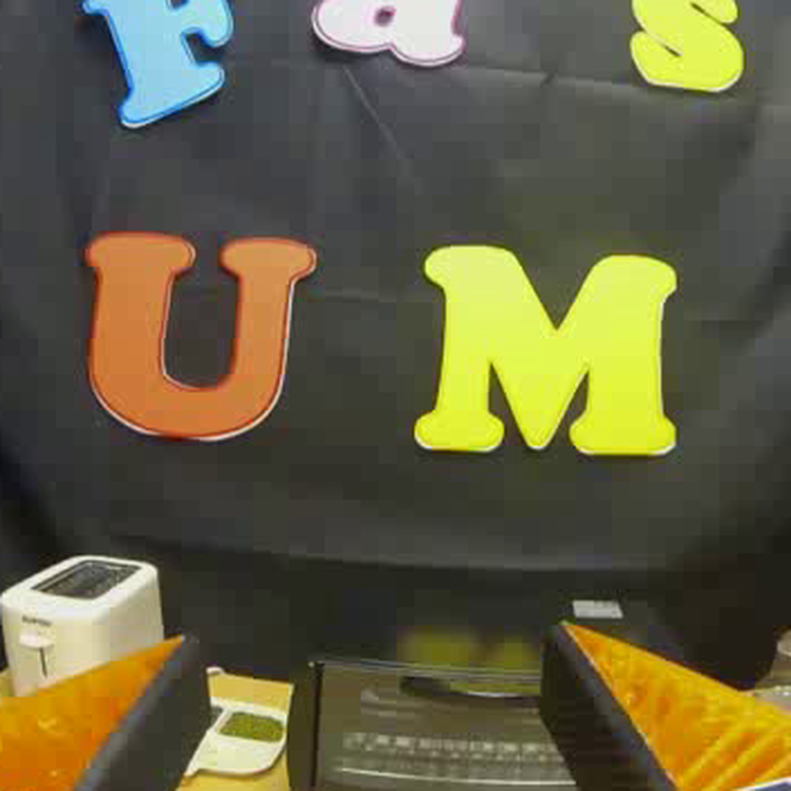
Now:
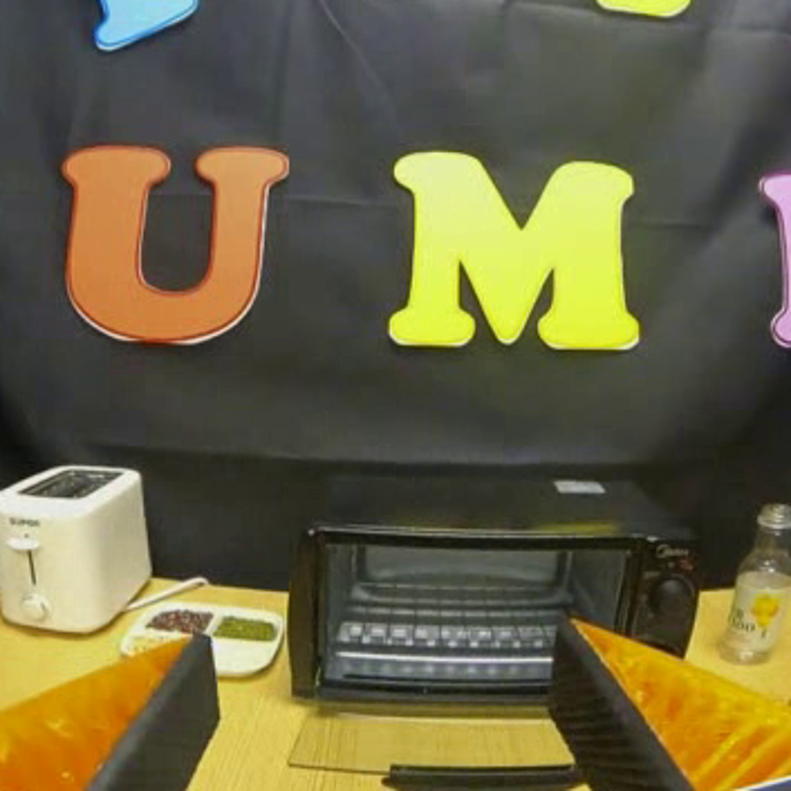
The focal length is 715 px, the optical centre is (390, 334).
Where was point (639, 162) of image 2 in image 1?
[683, 253]
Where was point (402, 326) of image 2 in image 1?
[428, 429]
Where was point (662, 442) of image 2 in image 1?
[692, 548]
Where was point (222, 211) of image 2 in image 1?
[248, 305]
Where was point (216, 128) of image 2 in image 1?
[242, 217]
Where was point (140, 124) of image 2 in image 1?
[164, 209]
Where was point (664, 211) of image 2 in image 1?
[707, 307]
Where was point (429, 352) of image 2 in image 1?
[455, 457]
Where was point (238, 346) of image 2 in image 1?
[262, 444]
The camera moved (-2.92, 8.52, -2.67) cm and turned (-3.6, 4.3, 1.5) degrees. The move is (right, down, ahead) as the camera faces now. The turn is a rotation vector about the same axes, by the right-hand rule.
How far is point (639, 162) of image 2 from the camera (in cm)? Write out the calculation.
Same point in image 1: (683, 253)
Lens distortion: too large to triangulate
Estimated depth ≈ 93.5 cm
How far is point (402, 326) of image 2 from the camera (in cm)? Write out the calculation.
Same point in image 1: (428, 429)
Lens distortion: too large to triangulate
Estimated depth ≈ 88.6 cm
